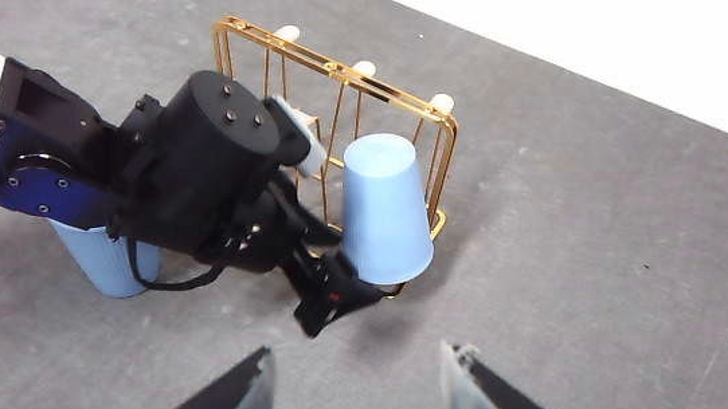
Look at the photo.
[request] how far ahead of the gripper tips is the inverted cup @ (386, 209) along its axis
(A) 49 centimetres (B) 13 centimetres (C) 20 centimetres (D) 31 centimetres
[reply] (D)
[request] Is the closest approach of the TCP's axis to the rack @ (335, 74) within 1.7 centimetres?
(A) No (B) Yes
[reply] (A)
[request] Estimate the camera's range to the rack @ (335, 74).
(A) 25 centimetres (B) 46 centimetres
[reply] (B)
[request] The inverted cup @ (386, 209) - right of the hand or not?
(A) No (B) Yes
[reply] (B)
